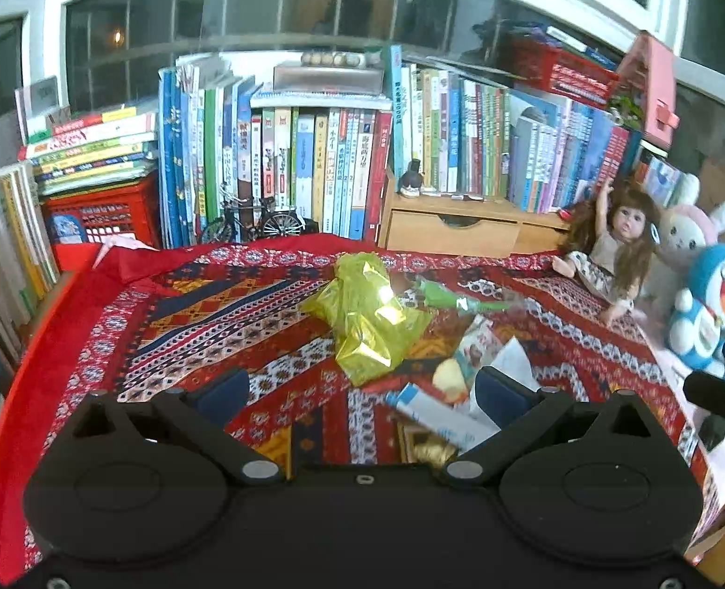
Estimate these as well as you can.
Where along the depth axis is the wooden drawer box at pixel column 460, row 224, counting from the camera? 56.4 cm
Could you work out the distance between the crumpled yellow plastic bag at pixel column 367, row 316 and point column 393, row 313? 3.5 cm
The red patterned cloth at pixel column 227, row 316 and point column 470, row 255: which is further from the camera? Point column 470, row 255
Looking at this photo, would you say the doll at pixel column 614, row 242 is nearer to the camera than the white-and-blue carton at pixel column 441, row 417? No
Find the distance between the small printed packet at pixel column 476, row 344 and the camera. 38.9 cm
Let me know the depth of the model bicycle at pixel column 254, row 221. 53.5 cm
